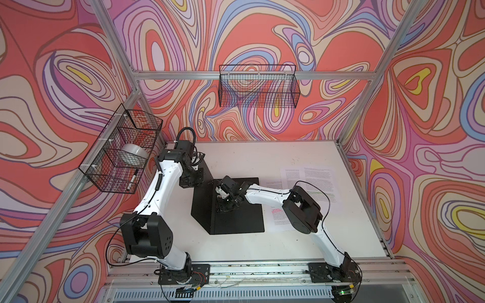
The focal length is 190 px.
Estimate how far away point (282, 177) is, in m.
1.054
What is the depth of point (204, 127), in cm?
119.4
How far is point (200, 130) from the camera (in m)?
1.212
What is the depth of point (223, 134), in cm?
123.8
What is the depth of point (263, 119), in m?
1.163
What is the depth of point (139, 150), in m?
0.757
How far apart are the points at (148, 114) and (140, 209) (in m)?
0.554
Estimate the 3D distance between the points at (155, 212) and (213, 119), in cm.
80.0
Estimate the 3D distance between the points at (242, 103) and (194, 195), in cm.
61.7
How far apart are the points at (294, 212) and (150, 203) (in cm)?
39.1
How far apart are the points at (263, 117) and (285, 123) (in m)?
0.146
